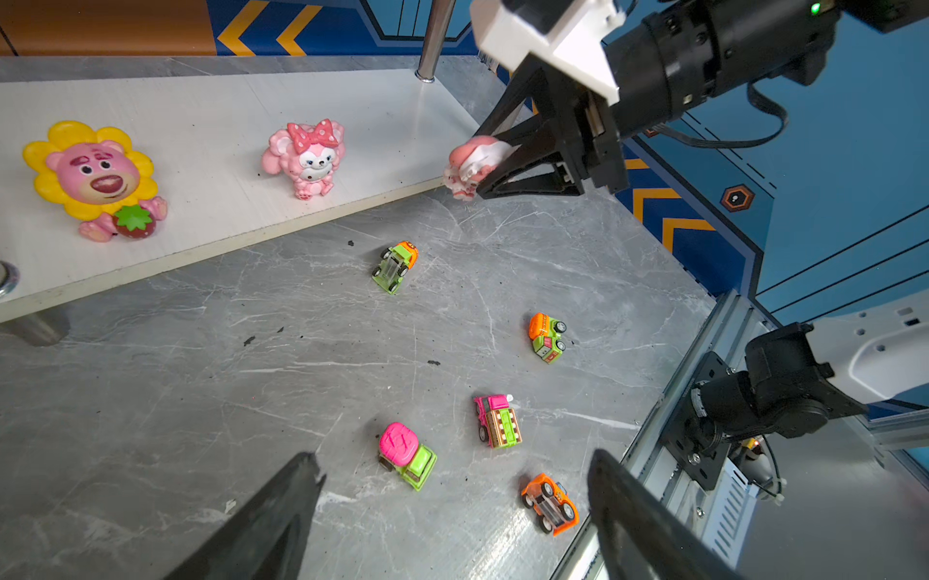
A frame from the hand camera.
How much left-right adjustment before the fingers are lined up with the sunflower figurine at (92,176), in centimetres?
Roughly 22.0 centimetres to the left for the sunflower figurine at (92,176).
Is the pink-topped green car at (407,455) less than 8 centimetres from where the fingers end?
no
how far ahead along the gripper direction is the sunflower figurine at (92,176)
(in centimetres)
Around 14.9 centimetres to go.
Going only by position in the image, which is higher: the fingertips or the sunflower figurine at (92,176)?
In the image, the sunflower figurine at (92,176) appears higher than the fingertips.
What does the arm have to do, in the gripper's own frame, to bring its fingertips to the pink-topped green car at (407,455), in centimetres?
In the tool frame, the offset from the fingertips to the pink-topped green car at (407,455) is 3.3 centimetres to the left, 13.9 centimetres down and 11.1 centimetres forward.
